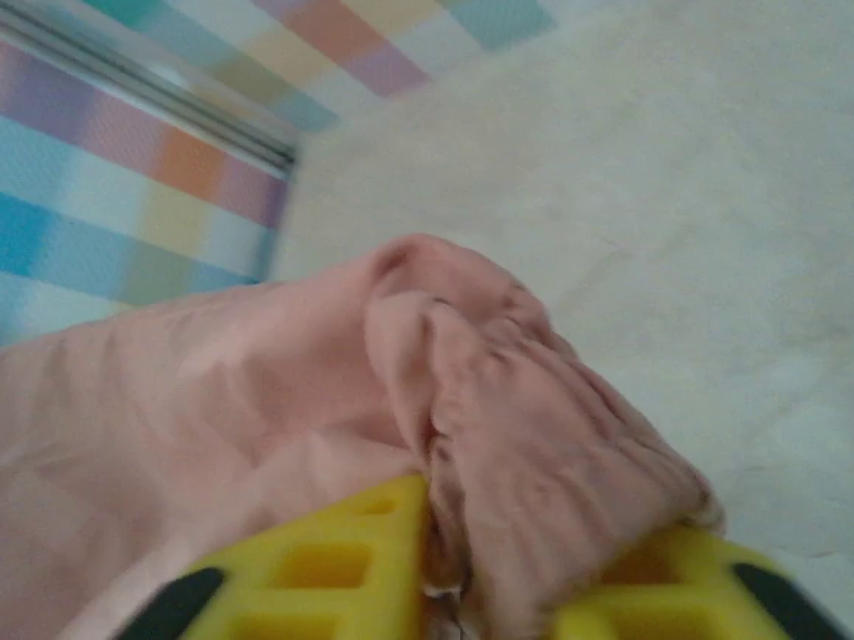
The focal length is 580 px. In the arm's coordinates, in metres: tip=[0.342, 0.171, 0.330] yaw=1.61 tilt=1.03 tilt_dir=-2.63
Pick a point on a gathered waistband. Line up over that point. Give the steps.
Gathered waistband: pixel (561, 449)
Where the gripper would land: (820, 528)
Offset right in the picture ≈ 0.024 m (as if seen from straight overhead; perspective puts the point's pixel left of the landing spot)
Offset up in the picture ≈ 0.006 m
Picture right, in the arm's axes = (cos(yaw), sin(yaw)) = (cos(1.61), sin(1.61)) = (-0.039, 0.999)
Picture up, in the arm's axes = (-sin(yaw), cos(yaw)) = (-0.999, -0.039)
Move = offset right · picture right + offset up · picture up = 0.024 · (-0.039, 0.999) + 0.006 · (-0.999, -0.039) = (-0.007, 0.024) m
Target = tip + move = (0.342, 0.171) + (-0.007, 0.024) = (0.335, 0.195) m
Distance to move = √((-0.007)² + 0.024²) = 0.025 m
Lined up to begin with (within 0.02 m)? 0.025 ≥ 0.02, so no
